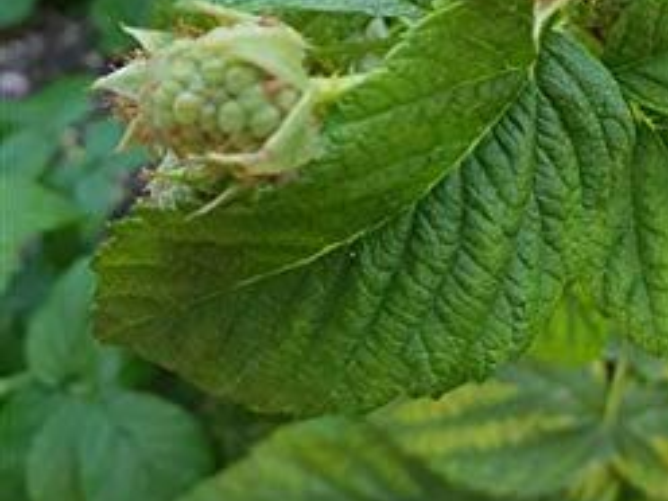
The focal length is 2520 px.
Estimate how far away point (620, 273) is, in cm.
25.4
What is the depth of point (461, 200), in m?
0.24
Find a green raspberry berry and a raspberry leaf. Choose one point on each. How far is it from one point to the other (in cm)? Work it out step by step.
Green raspberry berry: pixel (222, 95), depth ~ 21.9 cm
Raspberry leaf: pixel (386, 230), depth ~ 24.1 cm
Difference in the image plane ~ 1.9 cm
Depth difference = 24.1 - 21.9 = 2.2 cm
Straight-line distance = sqrt(difference in the image plane**2 + depth difference**2) = sqrt(1.9**2 + 2.2**2) = 2.9 cm
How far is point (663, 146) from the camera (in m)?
0.26
